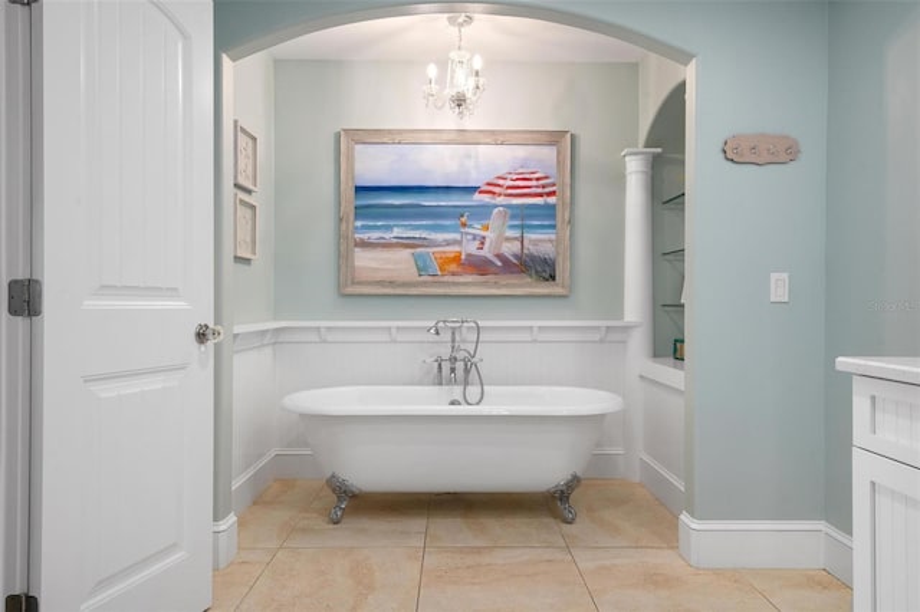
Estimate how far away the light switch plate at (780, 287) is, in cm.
252.1
